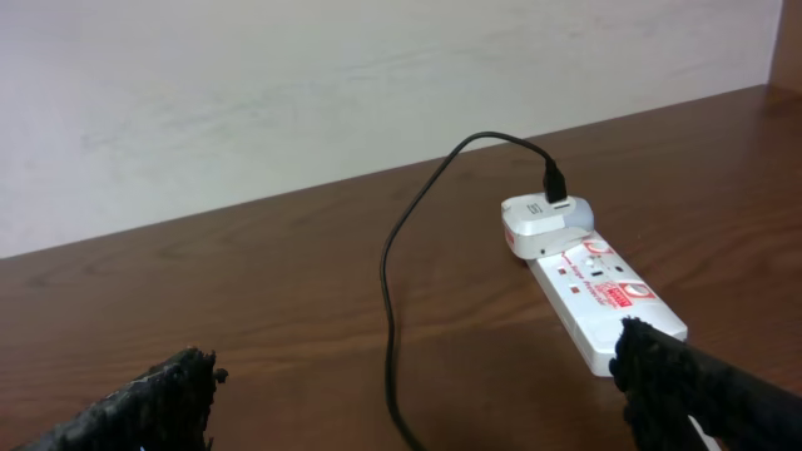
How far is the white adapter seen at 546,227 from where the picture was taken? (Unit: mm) The camera is 327mm from the white adapter seen at 546,227.
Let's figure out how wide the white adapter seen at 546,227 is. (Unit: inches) 2.8in
